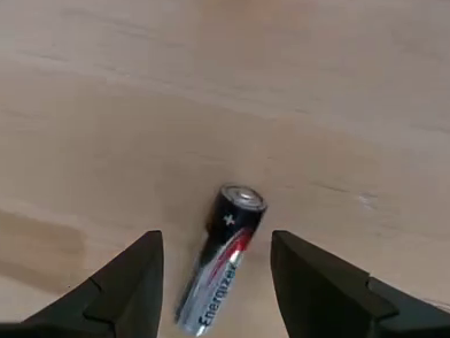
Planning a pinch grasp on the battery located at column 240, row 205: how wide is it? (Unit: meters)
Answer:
Something like 0.013 m.
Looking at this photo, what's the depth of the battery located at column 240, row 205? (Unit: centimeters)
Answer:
I'd say 10.9 cm.
